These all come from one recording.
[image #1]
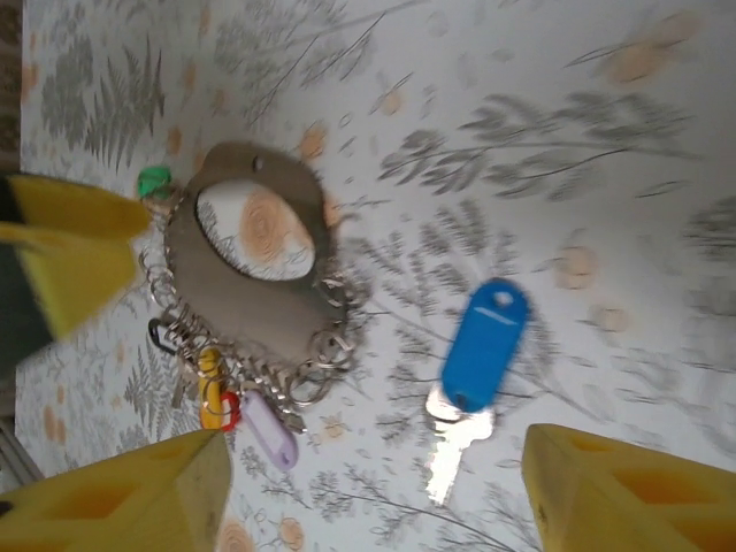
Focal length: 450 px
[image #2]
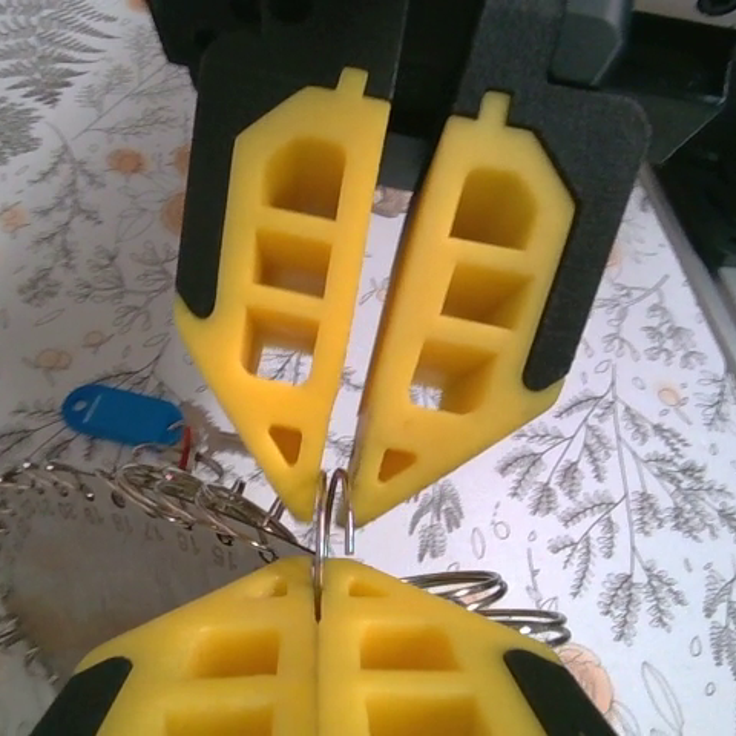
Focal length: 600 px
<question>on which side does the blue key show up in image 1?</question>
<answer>Right.</answer>
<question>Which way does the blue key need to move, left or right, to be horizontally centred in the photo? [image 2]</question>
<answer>Right.</answer>
